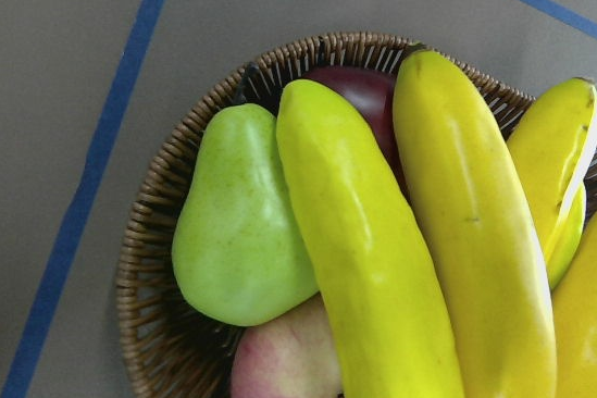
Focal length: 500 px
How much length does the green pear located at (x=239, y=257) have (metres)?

0.083 meters

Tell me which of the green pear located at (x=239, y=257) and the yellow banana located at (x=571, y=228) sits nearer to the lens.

the green pear

